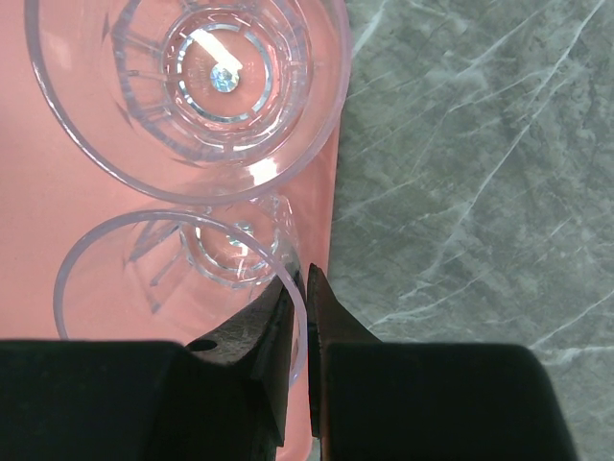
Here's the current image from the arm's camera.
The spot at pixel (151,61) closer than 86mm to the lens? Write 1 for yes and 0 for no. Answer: 0
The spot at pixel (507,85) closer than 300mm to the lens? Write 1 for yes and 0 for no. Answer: 1
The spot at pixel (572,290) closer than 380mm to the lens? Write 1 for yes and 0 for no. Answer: 1
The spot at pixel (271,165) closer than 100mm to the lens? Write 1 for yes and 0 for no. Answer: 0
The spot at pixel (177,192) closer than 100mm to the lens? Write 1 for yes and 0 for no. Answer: 0
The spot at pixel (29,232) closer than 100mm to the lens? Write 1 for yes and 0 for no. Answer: 0
